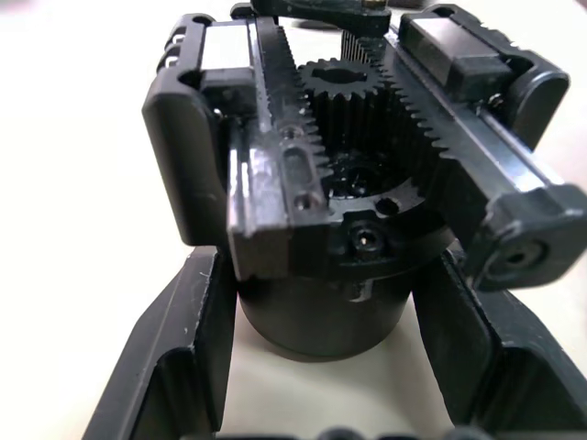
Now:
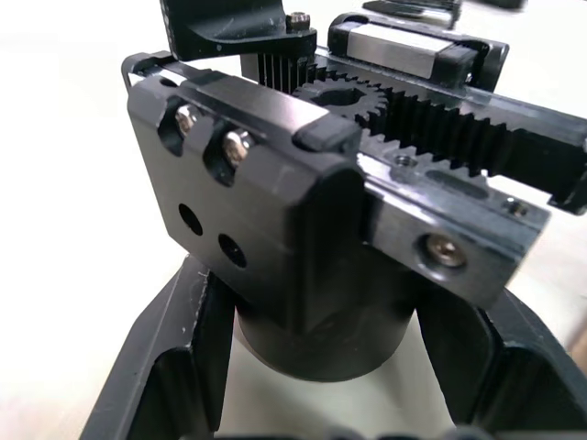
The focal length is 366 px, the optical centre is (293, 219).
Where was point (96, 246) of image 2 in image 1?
[120, 309]
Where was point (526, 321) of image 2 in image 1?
on the gripper
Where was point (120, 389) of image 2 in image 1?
on the gripper
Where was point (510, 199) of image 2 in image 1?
moved
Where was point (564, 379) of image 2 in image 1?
on the gripper
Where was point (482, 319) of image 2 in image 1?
on the gripper
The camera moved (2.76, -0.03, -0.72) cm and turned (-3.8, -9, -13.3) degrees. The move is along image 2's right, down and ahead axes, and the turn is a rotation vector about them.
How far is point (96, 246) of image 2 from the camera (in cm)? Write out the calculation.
Same point in image 1: (120, 309)
Lens distortion: small
With the camera's turn undone = (120, 309) rotated by (3.8, 9, 13.3) degrees = (175, 246)
Disparity in x = 175 − 96 = 79 px
Pixels from centre = 175 − 293 = -118 px
Depth = (focal length × move right − pixels from centre × move ahead) ÷ disparity = (366 × 2.76 − (-118) × (-0.72)) ÷ 79 = (1010.16 − 84.96) ÷ 79 = 925.2 ÷ 79 = 11.7 cm
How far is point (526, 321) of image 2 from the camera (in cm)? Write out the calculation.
Same point in image 1: it moves with the camera, so can't triangulate
Estimated depth ≈ 6.2 cm
